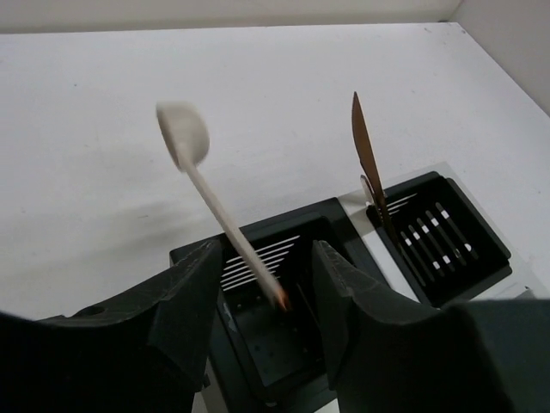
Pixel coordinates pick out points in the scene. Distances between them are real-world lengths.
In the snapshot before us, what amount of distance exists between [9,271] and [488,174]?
0.557m

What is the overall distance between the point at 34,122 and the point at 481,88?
66.1cm

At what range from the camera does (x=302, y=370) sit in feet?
0.873

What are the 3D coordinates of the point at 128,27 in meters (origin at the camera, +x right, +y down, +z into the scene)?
(-0.195, -0.239, 0.435)

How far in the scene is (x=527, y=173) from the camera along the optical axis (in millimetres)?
492

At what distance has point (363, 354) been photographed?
6.1cm

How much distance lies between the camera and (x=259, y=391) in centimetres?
14.8

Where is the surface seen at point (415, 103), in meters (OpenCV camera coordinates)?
(0.209, -0.163, 0.508)

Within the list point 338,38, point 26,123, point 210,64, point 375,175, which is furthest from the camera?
point 338,38

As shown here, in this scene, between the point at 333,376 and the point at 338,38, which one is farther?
the point at 338,38

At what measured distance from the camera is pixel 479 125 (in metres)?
0.523

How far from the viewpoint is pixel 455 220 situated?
248 millimetres

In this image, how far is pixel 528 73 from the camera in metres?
0.607

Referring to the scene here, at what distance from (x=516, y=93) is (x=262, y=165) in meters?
0.530

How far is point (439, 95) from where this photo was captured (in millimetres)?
536

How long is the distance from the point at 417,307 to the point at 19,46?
48.2 centimetres

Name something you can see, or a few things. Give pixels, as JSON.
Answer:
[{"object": "white spoon", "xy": [225, 219]}]

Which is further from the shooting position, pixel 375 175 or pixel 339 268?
pixel 375 175
